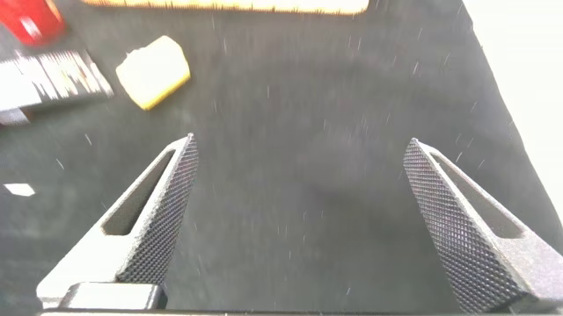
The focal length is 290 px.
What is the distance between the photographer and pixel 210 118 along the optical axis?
0.298m

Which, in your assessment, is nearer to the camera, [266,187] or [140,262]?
[140,262]

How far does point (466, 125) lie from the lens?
11.67 inches

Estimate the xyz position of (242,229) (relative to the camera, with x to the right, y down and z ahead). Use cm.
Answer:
(-3.2, 5.9, 24.5)

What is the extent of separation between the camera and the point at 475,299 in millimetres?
82

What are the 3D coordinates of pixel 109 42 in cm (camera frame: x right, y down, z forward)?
(-20.8, -14.5, 34.7)

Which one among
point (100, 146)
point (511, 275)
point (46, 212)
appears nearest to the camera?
point (511, 275)

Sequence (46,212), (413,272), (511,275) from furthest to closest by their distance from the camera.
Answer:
1. (46,212)
2. (413,272)
3. (511,275)

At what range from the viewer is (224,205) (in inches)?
10.02

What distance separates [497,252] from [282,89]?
0.880 ft

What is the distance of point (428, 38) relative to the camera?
14.12 inches

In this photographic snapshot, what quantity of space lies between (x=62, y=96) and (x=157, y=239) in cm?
28.7

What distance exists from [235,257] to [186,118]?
0.152 metres

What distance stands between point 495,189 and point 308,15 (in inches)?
11.64

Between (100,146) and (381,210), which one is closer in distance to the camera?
(381,210)

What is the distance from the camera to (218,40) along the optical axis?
1.151ft

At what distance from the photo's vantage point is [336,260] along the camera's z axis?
23.4 centimetres

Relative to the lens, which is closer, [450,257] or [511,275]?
[511,275]

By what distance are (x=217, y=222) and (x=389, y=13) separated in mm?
347

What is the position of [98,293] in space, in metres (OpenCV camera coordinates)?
(-0.041, 0.030, 0.064)

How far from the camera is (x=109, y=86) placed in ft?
1.033

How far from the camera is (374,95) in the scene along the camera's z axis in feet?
1.032

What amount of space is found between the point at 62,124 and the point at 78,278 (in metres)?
0.293
